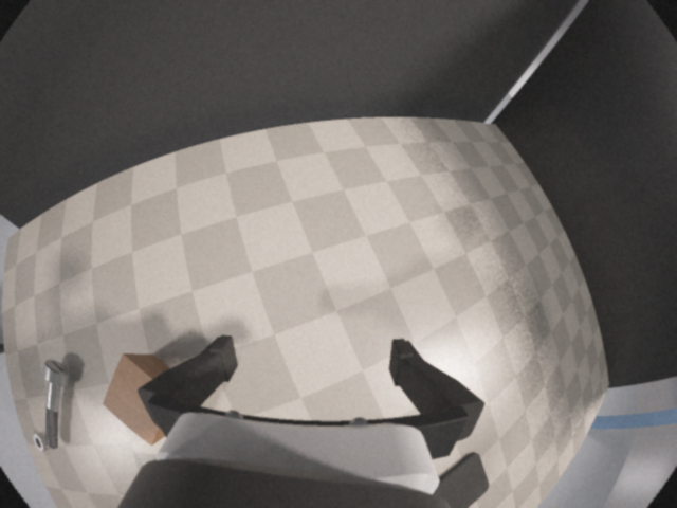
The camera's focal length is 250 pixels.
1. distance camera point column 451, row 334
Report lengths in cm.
22.7
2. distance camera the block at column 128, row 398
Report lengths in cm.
10.4
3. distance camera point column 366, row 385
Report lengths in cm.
19.2
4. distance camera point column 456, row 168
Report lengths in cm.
32.7
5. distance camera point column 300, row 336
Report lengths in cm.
19.6
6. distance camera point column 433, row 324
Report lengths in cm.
22.7
